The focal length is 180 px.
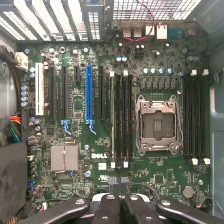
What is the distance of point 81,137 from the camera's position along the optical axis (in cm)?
31.3

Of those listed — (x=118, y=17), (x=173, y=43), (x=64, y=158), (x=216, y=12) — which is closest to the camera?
(x=216, y=12)

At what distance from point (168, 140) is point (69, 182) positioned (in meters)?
0.182

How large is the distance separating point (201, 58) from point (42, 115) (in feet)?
0.963

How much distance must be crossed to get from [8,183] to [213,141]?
12.55 inches

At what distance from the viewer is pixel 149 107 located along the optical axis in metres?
0.314

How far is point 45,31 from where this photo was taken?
273mm

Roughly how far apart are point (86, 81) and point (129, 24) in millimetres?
115

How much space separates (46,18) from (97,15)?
6.8cm

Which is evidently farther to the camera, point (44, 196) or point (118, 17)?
point (44, 196)

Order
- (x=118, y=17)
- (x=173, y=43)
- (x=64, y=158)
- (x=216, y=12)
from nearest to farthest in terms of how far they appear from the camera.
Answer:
(x=216, y=12)
(x=118, y=17)
(x=64, y=158)
(x=173, y=43)

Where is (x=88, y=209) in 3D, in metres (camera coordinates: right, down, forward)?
(-0.012, 0.050, 0.092)

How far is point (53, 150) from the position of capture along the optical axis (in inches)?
11.81

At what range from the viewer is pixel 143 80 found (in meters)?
0.319

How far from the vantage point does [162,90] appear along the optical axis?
0.320 m

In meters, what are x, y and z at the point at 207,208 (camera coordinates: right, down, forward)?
(0.168, 0.171, 0.320)

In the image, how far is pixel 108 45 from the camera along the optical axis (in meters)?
0.319

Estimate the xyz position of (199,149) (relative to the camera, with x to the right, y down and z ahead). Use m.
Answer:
(0.150, 0.065, 0.316)

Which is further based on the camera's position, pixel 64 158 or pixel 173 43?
pixel 173 43

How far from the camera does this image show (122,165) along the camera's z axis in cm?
30.6

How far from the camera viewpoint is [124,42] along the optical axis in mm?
314

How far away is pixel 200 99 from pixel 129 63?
138 mm
